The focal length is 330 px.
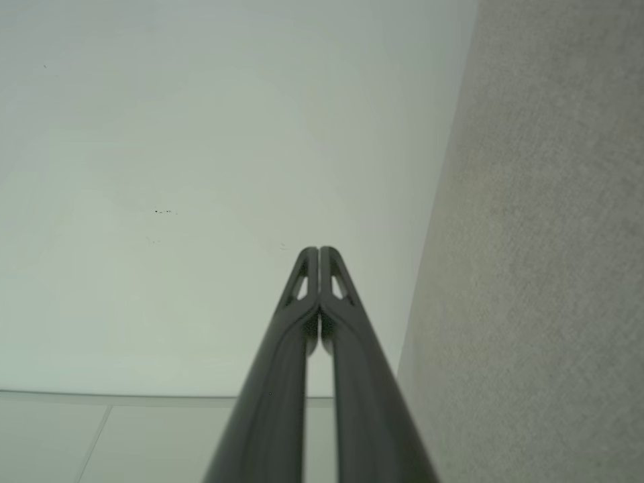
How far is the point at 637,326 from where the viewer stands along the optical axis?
13.9 cm

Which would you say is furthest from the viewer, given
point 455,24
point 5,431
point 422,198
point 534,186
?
point 5,431

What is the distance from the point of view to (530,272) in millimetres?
207

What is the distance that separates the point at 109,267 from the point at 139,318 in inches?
5.81

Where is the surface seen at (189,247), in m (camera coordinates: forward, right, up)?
(0.666, -0.272, -0.013)

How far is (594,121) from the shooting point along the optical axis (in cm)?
16.0

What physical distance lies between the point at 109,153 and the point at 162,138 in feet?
0.33

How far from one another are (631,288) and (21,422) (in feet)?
4.02

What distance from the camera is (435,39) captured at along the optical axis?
0.51 metres

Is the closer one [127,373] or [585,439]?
[585,439]

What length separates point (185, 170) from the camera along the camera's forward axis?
59.8 cm

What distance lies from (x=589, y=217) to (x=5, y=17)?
76.4 cm

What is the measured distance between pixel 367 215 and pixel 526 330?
1.521ft

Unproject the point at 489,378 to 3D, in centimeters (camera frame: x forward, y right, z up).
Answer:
(25.5, 13.1, -10.6)

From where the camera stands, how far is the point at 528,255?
208 millimetres

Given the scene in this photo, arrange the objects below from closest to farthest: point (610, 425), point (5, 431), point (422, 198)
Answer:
point (610, 425) → point (422, 198) → point (5, 431)

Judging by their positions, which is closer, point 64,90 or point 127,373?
point 64,90

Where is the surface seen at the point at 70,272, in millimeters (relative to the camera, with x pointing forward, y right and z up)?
(690, -545, -68)

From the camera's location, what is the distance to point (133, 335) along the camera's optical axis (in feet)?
2.56

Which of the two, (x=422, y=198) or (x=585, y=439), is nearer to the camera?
(x=585, y=439)

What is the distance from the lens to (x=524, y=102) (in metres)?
0.21

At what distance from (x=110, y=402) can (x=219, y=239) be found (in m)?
0.61

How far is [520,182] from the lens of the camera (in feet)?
0.71
